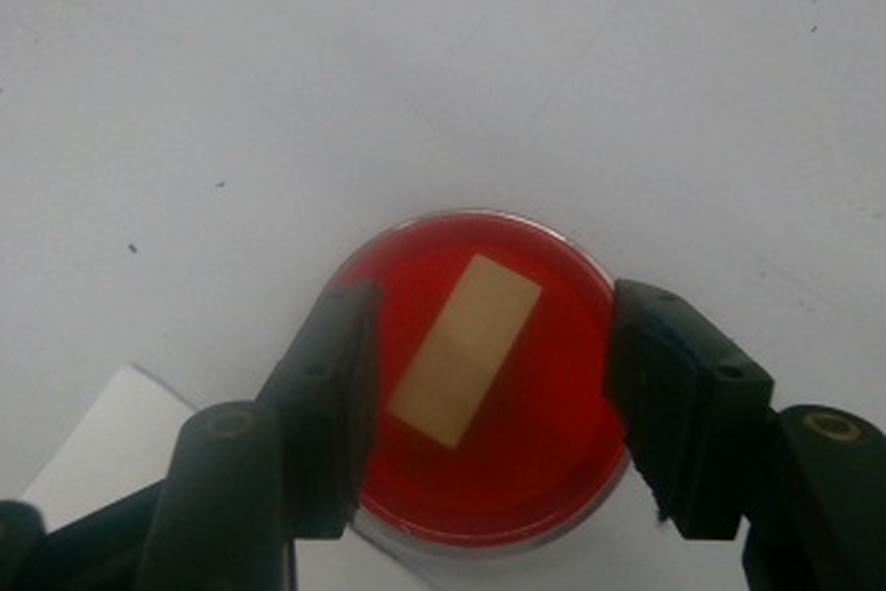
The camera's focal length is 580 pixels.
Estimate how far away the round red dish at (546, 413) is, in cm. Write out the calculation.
True size ≈ 7.6 cm
Edge pixels: (465, 214), (504, 544)
Size in the image = √((504 - 465)² + (544 - 214)²) = 332 px
Depth = focal length · true size / size in the image = 580 · 7.6 / 332 = 13.3 cm
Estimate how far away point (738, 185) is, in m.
0.159
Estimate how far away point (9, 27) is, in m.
0.174
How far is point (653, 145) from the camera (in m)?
0.162
